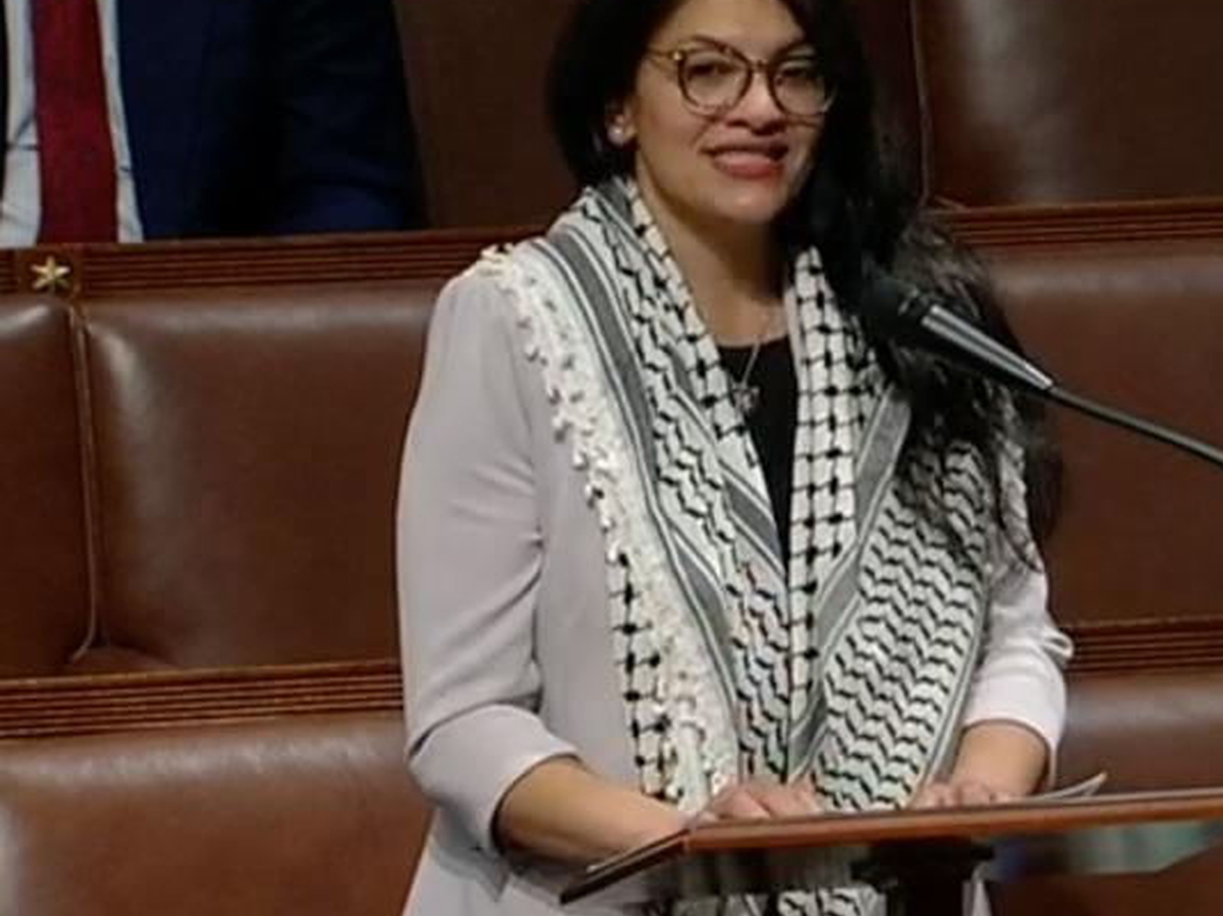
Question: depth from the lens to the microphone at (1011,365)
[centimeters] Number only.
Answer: 417.1

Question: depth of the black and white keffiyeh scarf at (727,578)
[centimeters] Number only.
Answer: 455.4

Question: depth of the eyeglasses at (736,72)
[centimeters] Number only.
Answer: 456.6

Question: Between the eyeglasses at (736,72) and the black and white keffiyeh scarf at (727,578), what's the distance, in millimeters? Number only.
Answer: 346

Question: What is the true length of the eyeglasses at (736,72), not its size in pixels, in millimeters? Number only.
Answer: 135

